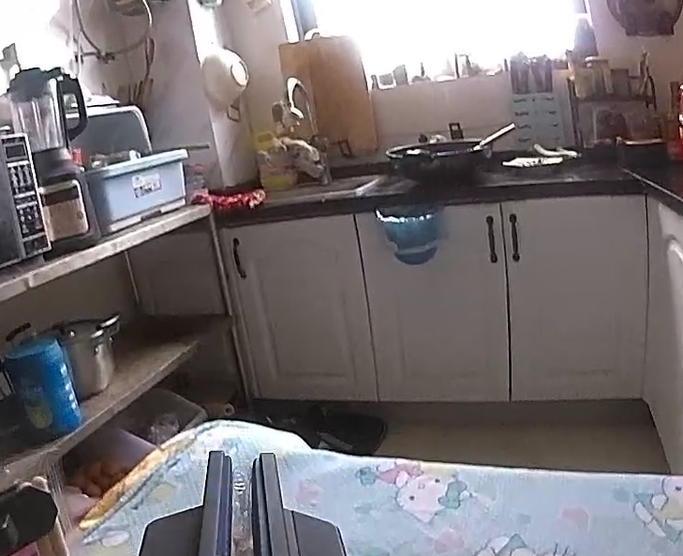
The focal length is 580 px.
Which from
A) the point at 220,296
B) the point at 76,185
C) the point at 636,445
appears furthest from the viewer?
the point at 220,296

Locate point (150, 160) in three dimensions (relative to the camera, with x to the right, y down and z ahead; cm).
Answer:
(-51.5, -33.0, 150.0)

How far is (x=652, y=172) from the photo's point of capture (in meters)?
1.374

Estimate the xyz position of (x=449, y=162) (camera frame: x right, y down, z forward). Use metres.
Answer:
(0.304, -0.320, 1.563)

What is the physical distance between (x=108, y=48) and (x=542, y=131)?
153.3 cm

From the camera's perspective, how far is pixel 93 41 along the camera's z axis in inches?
68.24

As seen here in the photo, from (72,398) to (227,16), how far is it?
1622 millimetres

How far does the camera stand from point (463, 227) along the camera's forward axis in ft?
5.059

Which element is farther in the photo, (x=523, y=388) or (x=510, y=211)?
(x=523, y=388)

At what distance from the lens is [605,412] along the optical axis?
5.142 feet

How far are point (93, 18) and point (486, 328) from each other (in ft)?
5.337

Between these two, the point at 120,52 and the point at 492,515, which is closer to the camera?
the point at 492,515

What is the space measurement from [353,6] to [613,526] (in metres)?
2.088

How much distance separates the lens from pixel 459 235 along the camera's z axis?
1.549 metres

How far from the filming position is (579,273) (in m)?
1.482

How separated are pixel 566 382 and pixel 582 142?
79.1cm

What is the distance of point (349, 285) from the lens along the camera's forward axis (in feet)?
5.529

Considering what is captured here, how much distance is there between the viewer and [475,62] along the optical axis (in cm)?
197.2

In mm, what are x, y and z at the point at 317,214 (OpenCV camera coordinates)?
(-68, -183, 1649)

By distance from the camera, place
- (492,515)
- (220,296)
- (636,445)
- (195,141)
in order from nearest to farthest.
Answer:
(492,515)
(636,445)
(220,296)
(195,141)

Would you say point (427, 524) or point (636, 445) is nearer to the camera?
point (427, 524)

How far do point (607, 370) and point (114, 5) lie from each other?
1968 millimetres

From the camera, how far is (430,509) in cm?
52.6
